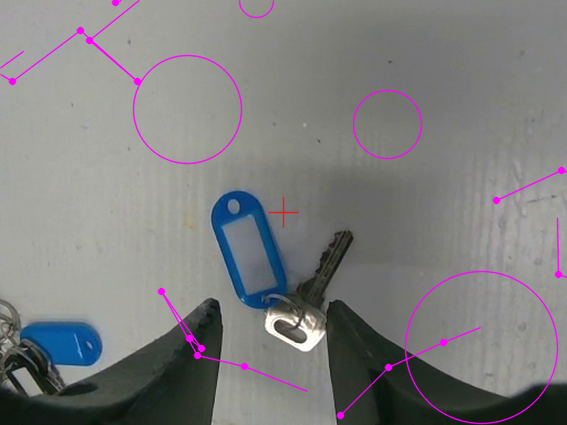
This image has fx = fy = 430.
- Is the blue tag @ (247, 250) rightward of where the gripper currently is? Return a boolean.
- false
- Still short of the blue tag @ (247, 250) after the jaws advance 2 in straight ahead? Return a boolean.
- false
